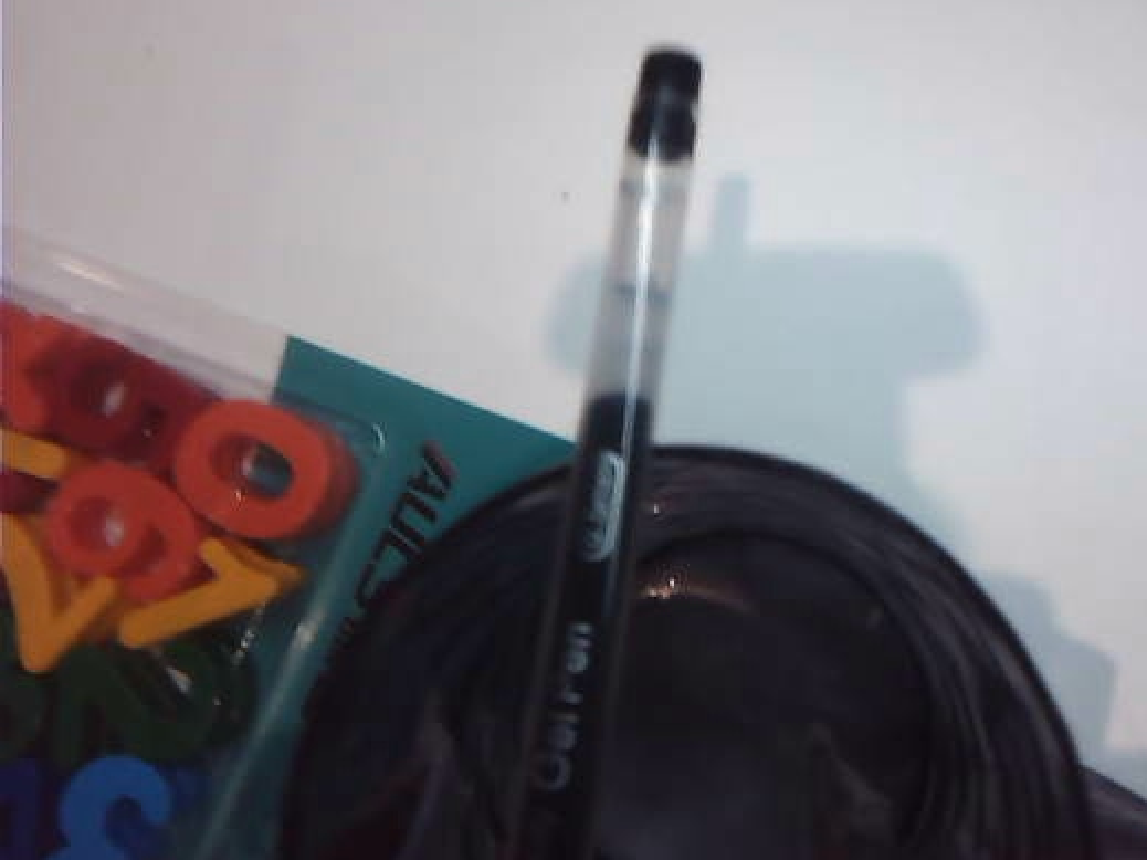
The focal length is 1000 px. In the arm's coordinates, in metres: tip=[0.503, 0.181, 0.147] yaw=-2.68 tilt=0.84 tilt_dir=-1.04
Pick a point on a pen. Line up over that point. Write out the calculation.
Pen: at (591, 567)
Going straight down, the gripper lands at: (626, 756)
Error right in the picture ≈ -0.003 m
Error up in the picture ≈ 0.017 m
Picture right, in the arm's axes = (cos(yaw), sin(yaw)) = (cos(-2.68), sin(-2.68)) = (-0.895, -0.445)
Picture up, in the arm's axes = (-sin(yaw), cos(yaw)) = (0.445, -0.895)
Move = error right × picture right + error up × picture up = -0.003 × (-0.895, -0.445) + 0.017 × (0.445, -0.895) = (0.010, -0.014) m
Goal = tip + move = (0.503, 0.181) + (0.010, -0.014) = (0.513, 0.167) m
Distance to move = √(0.010² + (-0.014)²) = 0.017 m
Already lined up (within 0.02 m)? 0.017 < 0.02, so yes
